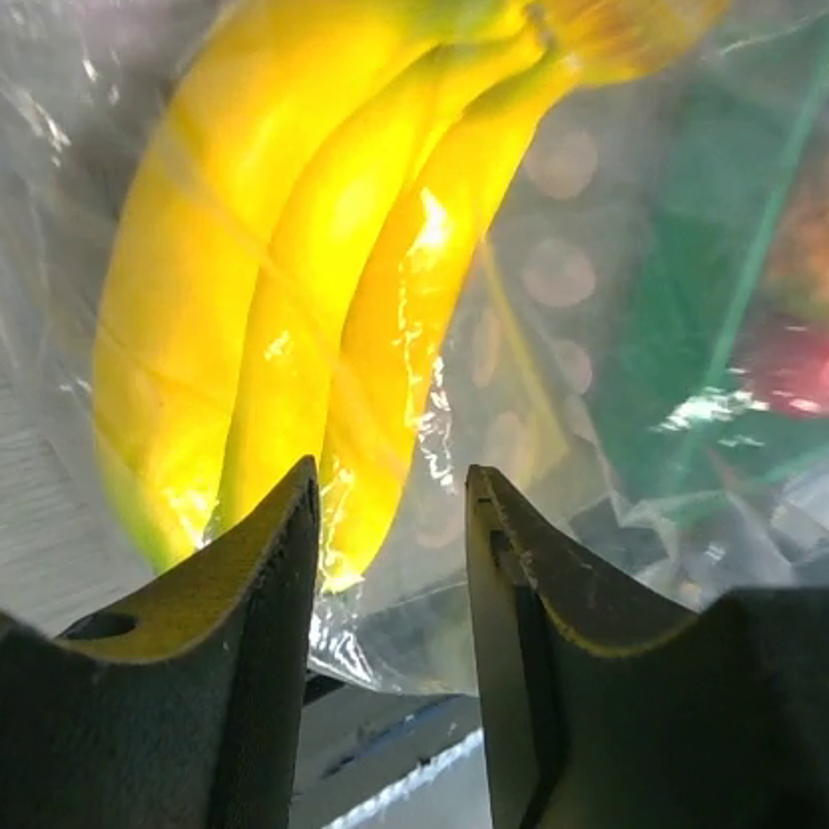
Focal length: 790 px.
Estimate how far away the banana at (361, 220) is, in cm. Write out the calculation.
Real size ≈ 12.2 cm
Opposite edges: (223, 469), (459, 46)
Size in pixels = sqrt((459 - 223)^2 + (469 - 46)^2) = 484 px
Depth = focal length * real size / size in pixels = 790 * 12.2 / 484 = 19.9 cm
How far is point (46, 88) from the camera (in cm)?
19.0
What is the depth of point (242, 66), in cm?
18.0
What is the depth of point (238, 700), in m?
0.07
